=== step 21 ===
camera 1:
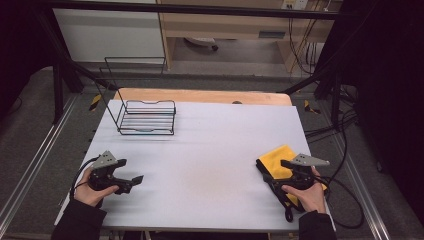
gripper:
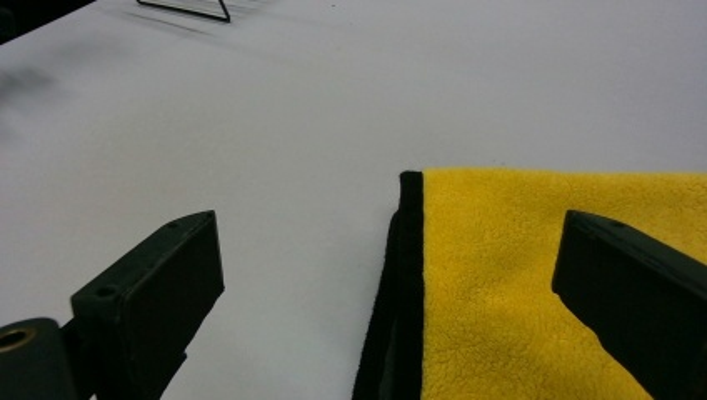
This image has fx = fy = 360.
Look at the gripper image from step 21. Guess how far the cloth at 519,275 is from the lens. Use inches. 5.7
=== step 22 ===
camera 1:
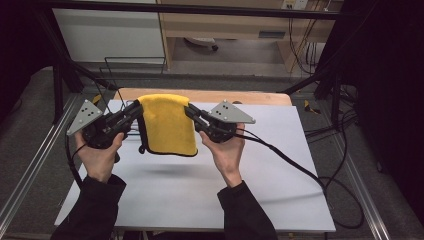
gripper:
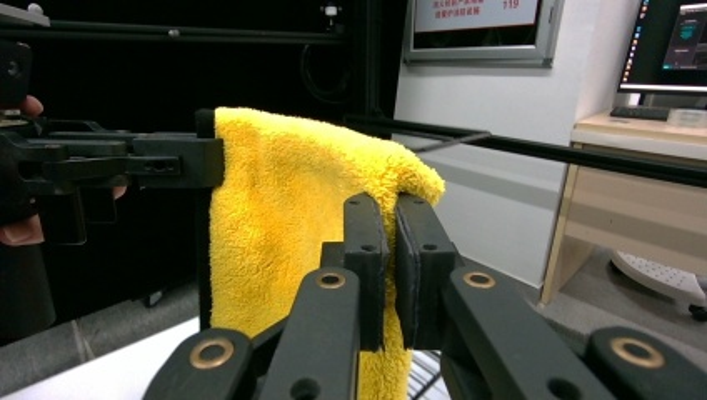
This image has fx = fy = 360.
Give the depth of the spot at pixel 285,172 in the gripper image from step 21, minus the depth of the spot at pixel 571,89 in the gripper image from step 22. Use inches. -38.1
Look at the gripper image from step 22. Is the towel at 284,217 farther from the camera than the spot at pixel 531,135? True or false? false
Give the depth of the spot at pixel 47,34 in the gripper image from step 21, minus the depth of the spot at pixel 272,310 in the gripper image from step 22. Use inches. 11.3
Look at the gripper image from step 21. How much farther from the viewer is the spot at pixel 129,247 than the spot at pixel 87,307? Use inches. 5.8
